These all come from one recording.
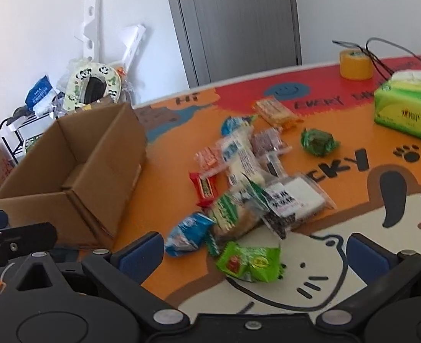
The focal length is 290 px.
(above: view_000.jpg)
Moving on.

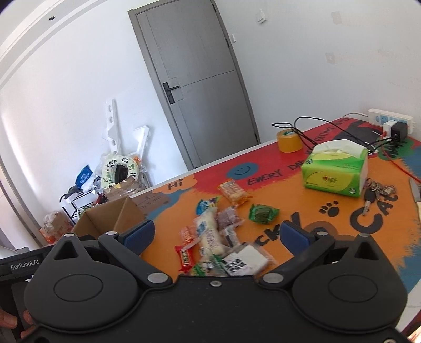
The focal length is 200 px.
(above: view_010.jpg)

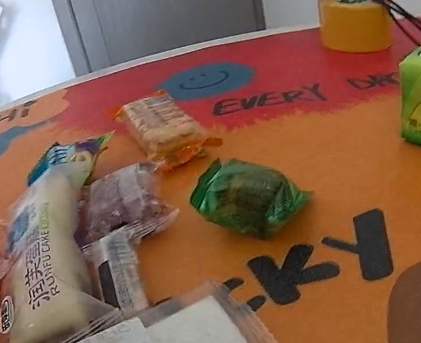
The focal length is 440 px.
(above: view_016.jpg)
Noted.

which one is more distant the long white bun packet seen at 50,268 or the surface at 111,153 The more distant is the surface at 111,153.
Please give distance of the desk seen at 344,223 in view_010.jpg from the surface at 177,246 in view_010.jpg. It's about 12.4 in.
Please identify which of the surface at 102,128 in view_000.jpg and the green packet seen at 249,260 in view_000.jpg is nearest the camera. It looks like the green packet seen at 249,260 in view_000.jpg is nearer.
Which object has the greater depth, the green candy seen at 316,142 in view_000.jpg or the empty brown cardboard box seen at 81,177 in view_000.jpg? I'd go with the green candy.
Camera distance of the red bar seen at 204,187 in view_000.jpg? The red bar seen at 204,187 in view_000.jpg sits about 14.0 in away.
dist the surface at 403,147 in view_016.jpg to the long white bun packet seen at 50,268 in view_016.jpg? About 8.8 in, straight-line.
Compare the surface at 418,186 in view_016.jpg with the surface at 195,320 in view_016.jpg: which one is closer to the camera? The surface at 195,320 in view_016.jpg is closest.
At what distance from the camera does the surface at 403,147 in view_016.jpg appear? 10.6 in.
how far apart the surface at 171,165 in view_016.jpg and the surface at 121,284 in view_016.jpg Roughly 4.4 in in a straight line.
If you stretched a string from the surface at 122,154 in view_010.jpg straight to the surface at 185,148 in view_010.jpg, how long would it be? Approximately 26.8 in.
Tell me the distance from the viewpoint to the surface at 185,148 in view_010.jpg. It's 82.1 in away.
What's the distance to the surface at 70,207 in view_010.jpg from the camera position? Depth: 76.9 in.
